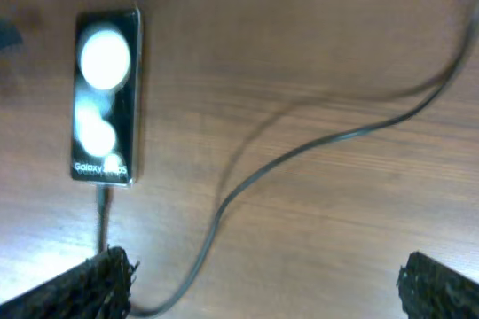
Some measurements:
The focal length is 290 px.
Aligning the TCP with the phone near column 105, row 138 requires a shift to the left.
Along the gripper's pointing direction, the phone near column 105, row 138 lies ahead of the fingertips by 18.1 cm.
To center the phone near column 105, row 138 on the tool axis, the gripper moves 15.6 cm to the left and 2.4 cm down.
